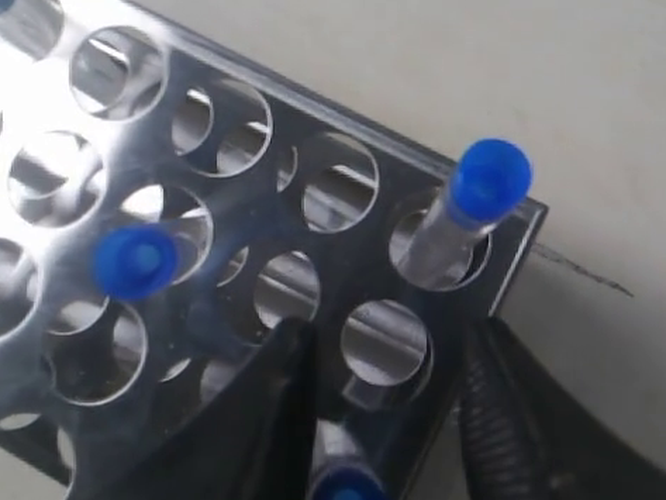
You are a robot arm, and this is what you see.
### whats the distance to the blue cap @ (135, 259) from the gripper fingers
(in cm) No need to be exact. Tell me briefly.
About 5 cm.

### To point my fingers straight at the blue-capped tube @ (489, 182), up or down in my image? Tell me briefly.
In the picture, up.

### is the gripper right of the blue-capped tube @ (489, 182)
No.

